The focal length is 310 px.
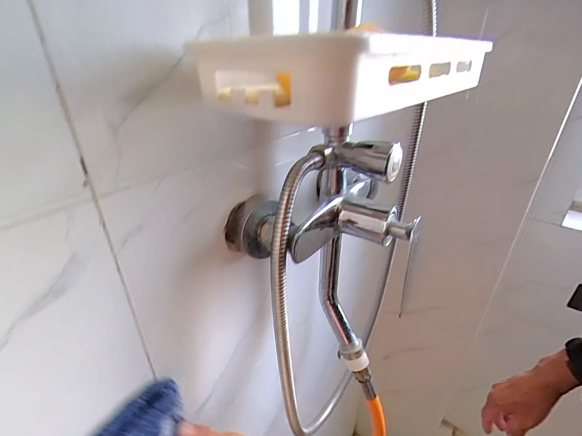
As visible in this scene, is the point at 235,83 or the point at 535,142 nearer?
the point at 235,83

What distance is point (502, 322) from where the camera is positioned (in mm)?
865

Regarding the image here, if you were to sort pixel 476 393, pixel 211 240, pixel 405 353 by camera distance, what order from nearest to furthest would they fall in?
1. pixel 211 240
2. pixel 405 353
3. pixel 476 393

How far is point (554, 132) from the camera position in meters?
0.58

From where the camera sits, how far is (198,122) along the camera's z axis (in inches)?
8.12

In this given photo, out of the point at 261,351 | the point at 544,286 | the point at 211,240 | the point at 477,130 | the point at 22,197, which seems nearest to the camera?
the point at 22,197

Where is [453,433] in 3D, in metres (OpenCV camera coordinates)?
(0.614, 0.817, 1.175)

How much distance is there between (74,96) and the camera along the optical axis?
16.0 centimetres

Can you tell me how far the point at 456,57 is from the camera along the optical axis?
0.24 metres

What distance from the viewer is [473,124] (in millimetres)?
545

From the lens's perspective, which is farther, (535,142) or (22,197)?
(535,142)

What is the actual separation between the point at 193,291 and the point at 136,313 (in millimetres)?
53

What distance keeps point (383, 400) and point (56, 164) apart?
1095 millimetres

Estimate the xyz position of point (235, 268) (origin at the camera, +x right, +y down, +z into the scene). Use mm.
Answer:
(-55, 51, 309)

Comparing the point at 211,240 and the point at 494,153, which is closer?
the point at 211,240

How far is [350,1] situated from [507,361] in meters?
1.10

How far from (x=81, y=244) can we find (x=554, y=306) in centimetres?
103.5

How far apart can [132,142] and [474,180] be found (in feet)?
2.16

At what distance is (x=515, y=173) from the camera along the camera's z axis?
63.1 centimetres

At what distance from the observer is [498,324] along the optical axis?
2.860ft

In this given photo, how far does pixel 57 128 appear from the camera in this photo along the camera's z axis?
159mm

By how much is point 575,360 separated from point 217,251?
1.712 ft

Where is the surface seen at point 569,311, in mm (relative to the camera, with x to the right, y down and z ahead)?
(712, 239, 794)
